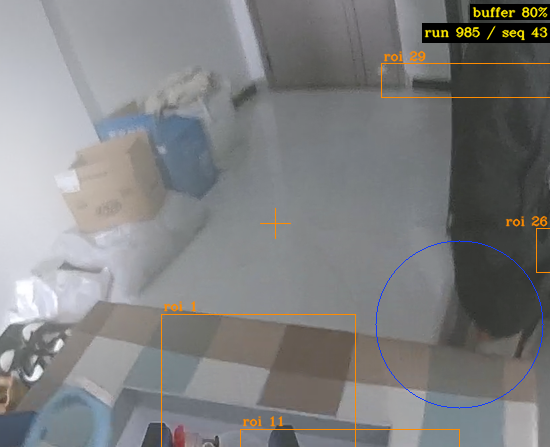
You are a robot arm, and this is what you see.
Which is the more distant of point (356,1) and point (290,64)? point (290,64)
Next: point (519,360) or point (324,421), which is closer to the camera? point (324,421)
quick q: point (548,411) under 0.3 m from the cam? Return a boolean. false
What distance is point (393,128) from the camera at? 1.79 m
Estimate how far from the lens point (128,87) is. 1.50 m
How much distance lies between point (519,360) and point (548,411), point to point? 0.25 m
